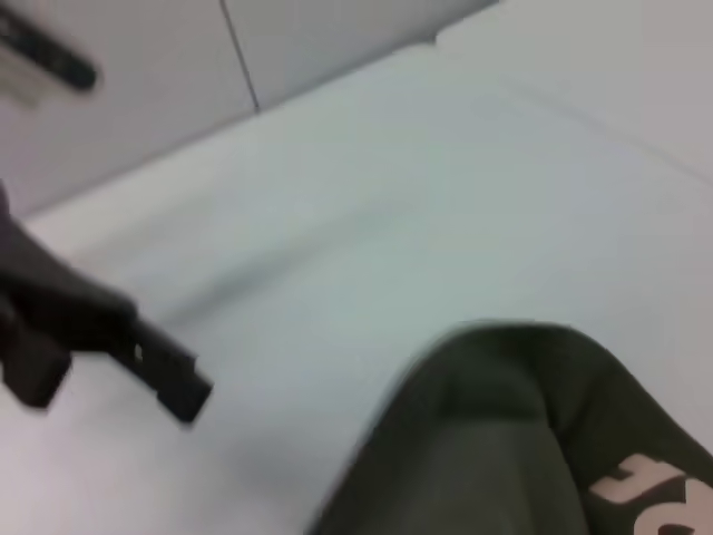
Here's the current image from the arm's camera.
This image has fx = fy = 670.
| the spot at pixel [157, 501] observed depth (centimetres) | 40.0 |
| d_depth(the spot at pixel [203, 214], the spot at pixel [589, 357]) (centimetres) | 21.5 |
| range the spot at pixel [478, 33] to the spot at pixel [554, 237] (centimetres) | 34.6 |
